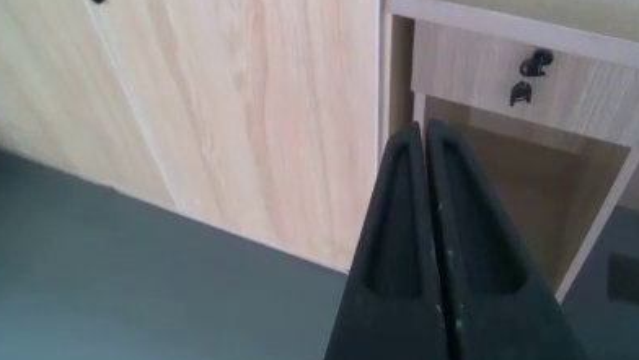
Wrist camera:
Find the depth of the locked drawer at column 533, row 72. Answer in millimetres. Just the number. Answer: 505
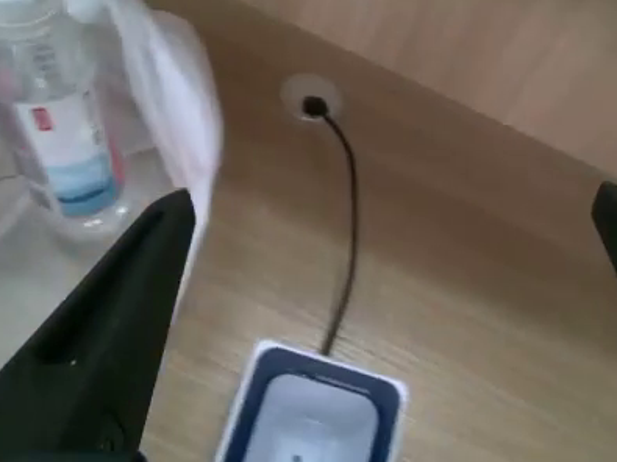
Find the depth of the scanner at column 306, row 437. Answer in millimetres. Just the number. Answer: 343
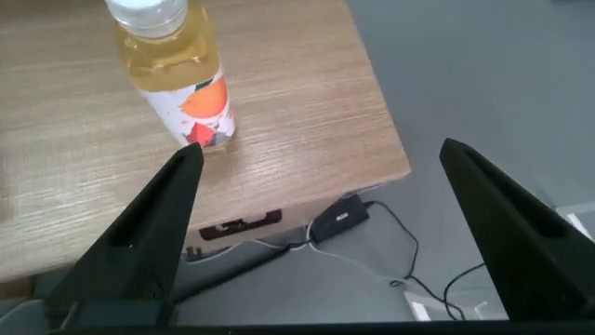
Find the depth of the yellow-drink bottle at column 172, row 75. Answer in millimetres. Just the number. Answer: 191
